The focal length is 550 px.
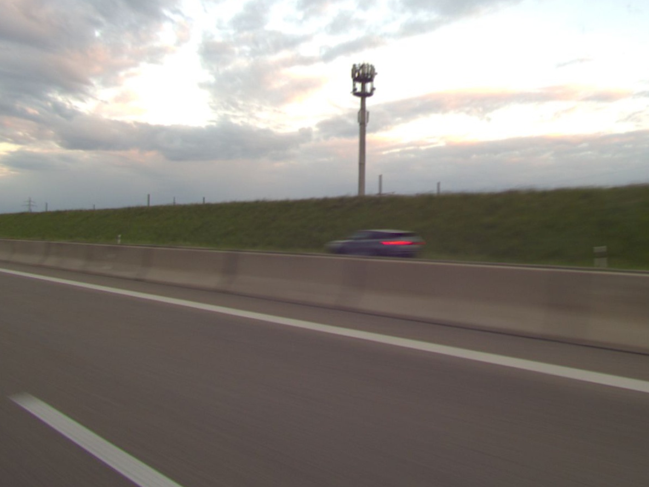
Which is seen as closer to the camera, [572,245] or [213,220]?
[572,245]

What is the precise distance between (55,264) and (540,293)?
52.4 feet

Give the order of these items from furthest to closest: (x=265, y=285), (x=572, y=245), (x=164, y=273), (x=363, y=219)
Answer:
1. (x=363, y=219)
2. (x=572, y=245)
3. (x=164, y=273)
4. (x=265, y=285)

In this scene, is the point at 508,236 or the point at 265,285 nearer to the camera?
the point at 265,285

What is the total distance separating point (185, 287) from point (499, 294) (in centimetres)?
737

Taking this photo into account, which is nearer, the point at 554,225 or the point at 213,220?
the point at 554,225

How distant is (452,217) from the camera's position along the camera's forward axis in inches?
1390

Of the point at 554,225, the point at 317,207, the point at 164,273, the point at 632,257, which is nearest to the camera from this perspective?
the point at 164,273

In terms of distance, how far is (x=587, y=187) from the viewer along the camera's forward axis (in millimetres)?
31765

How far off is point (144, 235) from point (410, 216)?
114ft

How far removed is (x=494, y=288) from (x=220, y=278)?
6.20 metres

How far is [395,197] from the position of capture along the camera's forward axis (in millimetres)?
43012

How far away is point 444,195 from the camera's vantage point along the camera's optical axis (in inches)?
1547

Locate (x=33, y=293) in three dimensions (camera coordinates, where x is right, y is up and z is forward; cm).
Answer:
(-615, -102, 1223)

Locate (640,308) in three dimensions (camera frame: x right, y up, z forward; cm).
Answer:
(341, -68, 570)

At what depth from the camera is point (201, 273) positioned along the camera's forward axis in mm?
11978

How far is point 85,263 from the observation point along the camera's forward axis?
16414mm

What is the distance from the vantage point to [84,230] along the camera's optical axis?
7550 centimetres

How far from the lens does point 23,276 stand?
1640cm

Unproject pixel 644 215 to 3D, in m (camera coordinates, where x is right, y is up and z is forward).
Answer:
(16.34, 1.38, 26.70)

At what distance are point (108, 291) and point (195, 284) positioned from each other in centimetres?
193

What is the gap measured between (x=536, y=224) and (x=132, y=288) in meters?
24.1

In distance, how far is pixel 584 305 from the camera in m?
6.18
